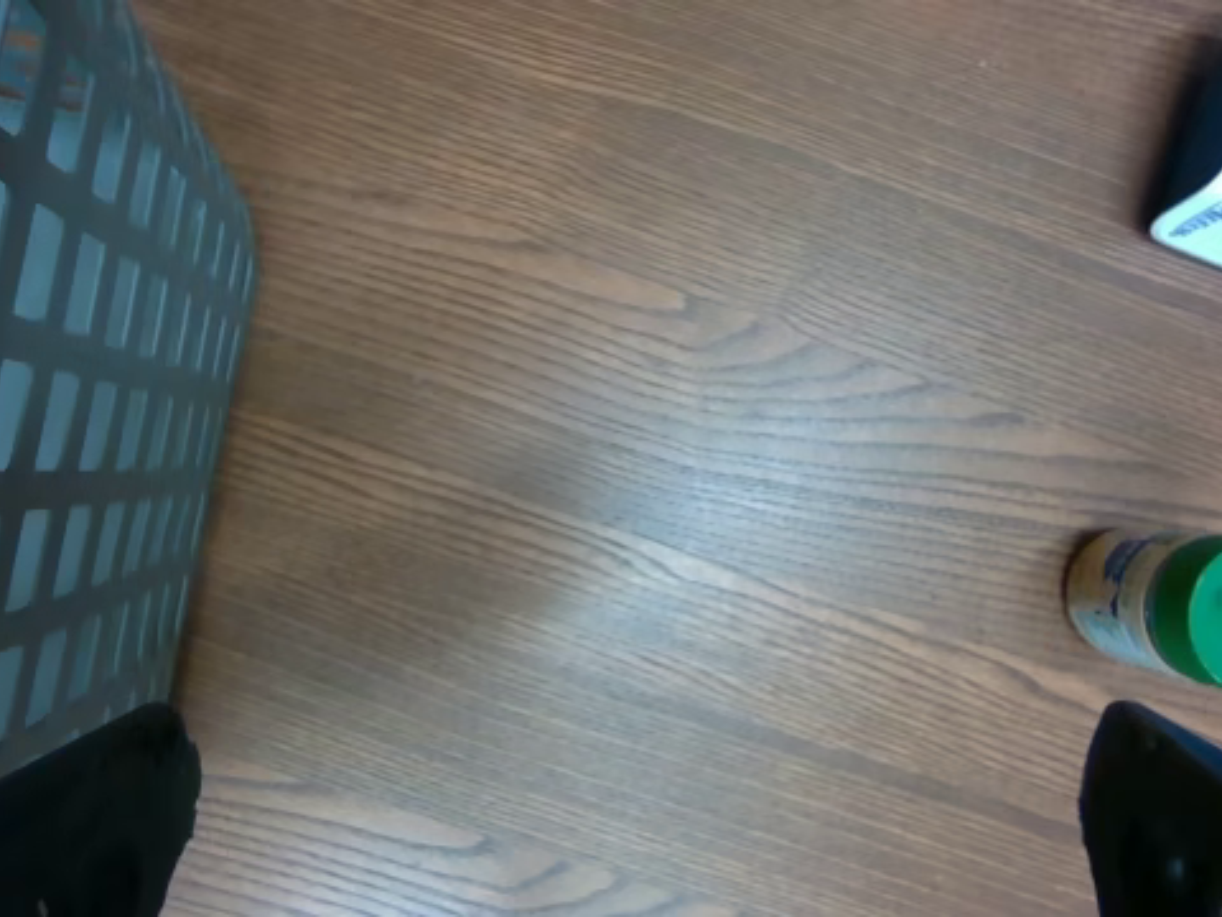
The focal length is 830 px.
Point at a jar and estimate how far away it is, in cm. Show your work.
Location: (1202, 607)
Endpoints: (1188, 675), (1211, 535)
Size in the image = sqrt((1211 - 1188)**2 + (675 - 535)**2) = 142 px
Physical size ~ 6.2 cm
Distance from the camera = focal length * physical size / size in the image = 830 * 6.2 / 142 = 36.2 cm
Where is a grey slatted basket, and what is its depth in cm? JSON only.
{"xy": [21, 266], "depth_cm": 17.4}
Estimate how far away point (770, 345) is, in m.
0.417
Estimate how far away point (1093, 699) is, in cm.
42.5
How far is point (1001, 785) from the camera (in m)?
0.420
